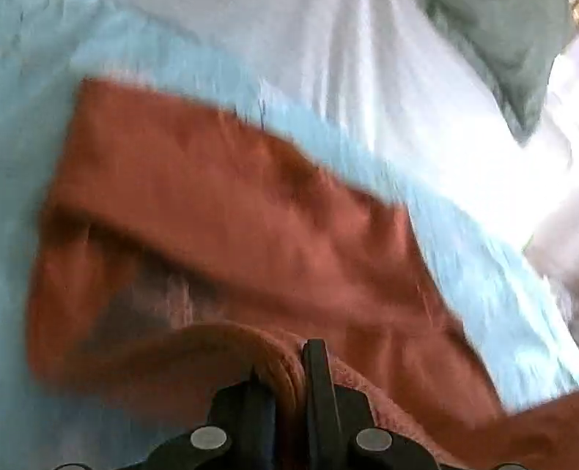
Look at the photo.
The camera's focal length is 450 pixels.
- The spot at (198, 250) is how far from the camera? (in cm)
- 32.7 cm
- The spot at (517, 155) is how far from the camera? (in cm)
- 88.2 cm
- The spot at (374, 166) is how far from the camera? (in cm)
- 73.5 cm
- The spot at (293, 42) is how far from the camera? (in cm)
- 62.4 cm
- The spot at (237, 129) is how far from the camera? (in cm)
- 50.0 cm
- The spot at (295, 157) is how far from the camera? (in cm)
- 53.0 cm
